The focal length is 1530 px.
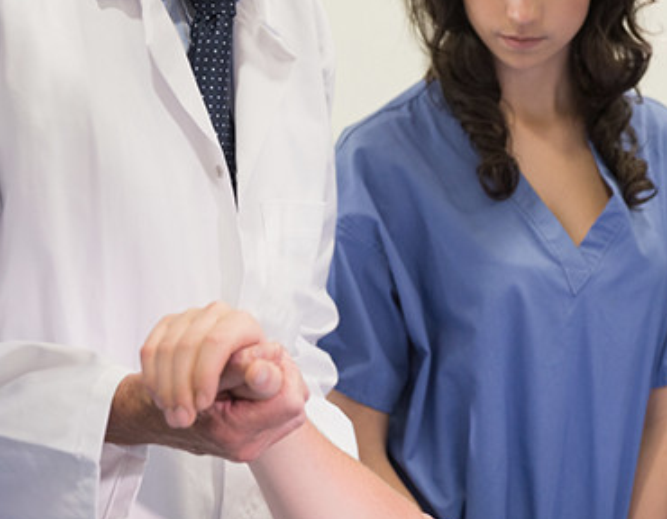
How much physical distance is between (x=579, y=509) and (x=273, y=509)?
58cm

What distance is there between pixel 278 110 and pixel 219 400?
417mm

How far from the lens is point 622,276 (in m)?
1.84

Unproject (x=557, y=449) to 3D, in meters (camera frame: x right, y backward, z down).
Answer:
(0.27, -1.82, 0.23)

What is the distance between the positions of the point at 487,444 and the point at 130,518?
563mm

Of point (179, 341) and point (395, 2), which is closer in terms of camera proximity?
point (179, 341)

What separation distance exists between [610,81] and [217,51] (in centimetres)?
64

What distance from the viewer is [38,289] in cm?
134

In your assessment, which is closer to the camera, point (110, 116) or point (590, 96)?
point (110, 116)

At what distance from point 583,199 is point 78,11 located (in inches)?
30.2

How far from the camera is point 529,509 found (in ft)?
6.04

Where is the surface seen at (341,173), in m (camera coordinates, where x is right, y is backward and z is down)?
(0.01, -1.85, -0.10)

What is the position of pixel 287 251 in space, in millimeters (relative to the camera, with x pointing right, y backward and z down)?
(-44, -1458, -8)

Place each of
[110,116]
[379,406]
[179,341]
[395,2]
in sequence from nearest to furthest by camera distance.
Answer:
[179,341]
[110,116]
[379,406]
[395,2]

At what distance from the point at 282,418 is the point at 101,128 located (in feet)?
1.07

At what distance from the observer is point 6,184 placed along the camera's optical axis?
1.31 metres

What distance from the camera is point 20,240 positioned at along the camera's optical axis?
4.35 feet

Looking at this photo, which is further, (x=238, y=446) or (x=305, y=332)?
(x=305, y=332)

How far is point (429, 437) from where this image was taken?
1843mm

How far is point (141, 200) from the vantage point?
135cm

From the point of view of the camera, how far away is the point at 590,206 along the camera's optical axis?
6.19 feet

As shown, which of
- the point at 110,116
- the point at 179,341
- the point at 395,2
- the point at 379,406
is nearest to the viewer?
the point at 179,341

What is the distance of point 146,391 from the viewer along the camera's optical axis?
1158 millimetres
